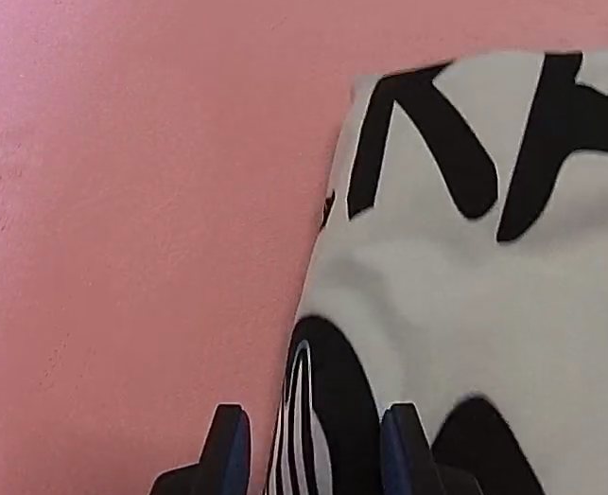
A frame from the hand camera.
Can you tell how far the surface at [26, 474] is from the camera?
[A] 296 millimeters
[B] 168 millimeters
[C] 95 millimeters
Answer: [B] 168 millimeters
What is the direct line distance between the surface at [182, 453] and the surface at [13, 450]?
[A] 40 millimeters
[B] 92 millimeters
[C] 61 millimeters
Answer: [C] 61 millimeters
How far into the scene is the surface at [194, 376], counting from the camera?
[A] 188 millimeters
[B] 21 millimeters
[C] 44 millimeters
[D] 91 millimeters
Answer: [A] 188 millimeters
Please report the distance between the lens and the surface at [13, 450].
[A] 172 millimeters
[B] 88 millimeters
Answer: [A] 172 millimeters
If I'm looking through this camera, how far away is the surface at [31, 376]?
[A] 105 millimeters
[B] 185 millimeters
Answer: [B] 185 millimeters
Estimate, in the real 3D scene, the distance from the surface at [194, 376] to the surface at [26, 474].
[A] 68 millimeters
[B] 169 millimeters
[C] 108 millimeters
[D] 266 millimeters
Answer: [A] 68 millimeters
